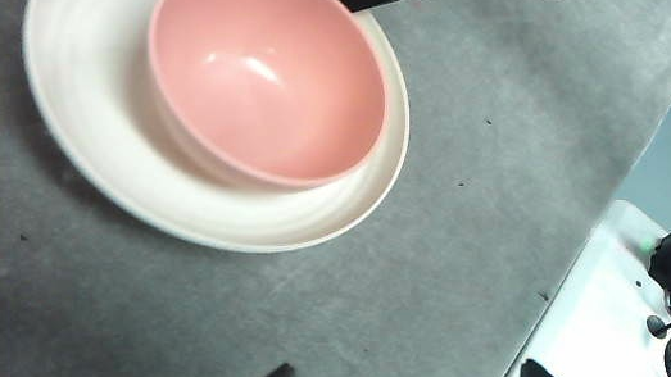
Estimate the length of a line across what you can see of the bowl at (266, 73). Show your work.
Physical size ≈ 14.1 cm
Opposite edges: (152, 73), (380, 73)
Apparent size = 380 - 152 = 228 px
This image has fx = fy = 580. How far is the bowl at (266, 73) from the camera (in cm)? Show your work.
Distance from the camera = focal length · physical size / apparent size = 580 · 14.1 / 228 = 35.9 cm
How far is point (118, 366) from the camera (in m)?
0.293
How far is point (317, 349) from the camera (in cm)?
34.3
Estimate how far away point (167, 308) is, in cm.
31.7
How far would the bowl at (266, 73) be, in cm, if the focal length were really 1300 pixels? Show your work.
Distance from the camera = focal length · physical size / apparent size = 1300 · 14.1 / 228 = 80.4 cm
